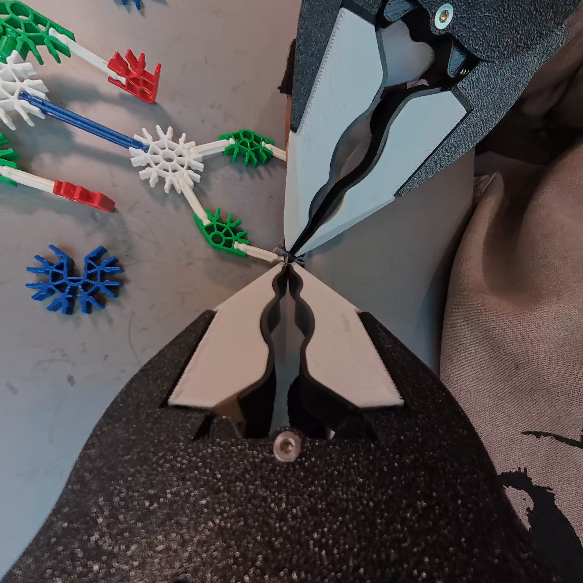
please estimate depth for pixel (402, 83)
12.7 cm.
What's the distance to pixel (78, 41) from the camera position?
14.4 cm.
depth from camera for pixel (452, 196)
23.2 cm.
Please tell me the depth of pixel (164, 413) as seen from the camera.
6.2 cm.
